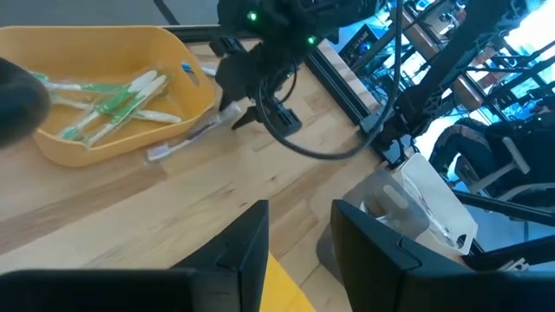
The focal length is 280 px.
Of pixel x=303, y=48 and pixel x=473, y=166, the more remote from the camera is pixel x=473, y=166.
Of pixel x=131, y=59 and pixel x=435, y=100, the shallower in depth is pixel x=131, y=59.
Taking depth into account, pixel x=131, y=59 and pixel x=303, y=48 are 23.9 centimetres apart.
